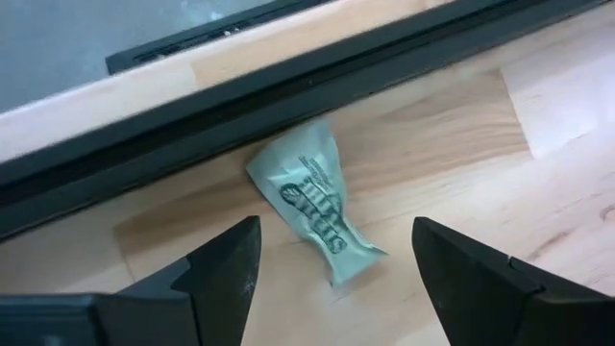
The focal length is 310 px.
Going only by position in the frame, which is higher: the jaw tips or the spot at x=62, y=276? In the frame, the jaw tips appear higher than the spot at x=62, y=276.
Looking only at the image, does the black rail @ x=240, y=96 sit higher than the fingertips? Yes.
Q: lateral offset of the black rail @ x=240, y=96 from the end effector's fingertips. 34 mm left.
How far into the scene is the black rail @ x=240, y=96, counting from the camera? Maybe 107 mm.
